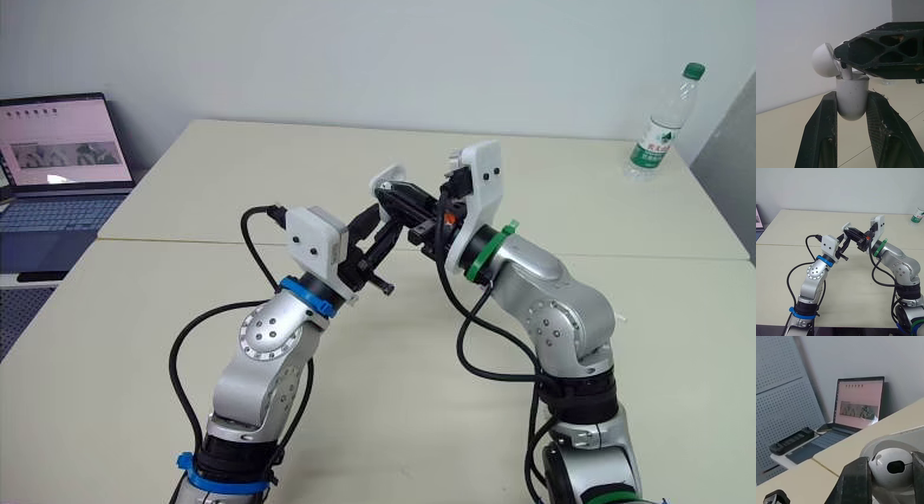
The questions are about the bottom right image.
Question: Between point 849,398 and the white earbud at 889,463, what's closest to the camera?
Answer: The closer one is the white earbud at 889,463.

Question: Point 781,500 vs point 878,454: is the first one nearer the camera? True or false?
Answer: False

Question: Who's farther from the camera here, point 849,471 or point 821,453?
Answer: Looks like point 821,453.

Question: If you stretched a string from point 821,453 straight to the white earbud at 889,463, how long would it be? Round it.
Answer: 0.61 m or so.

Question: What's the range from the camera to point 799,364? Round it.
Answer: Roughly 1.33 m from the viewpoint.

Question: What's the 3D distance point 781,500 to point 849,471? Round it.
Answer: Somewhere around 0.12 m.

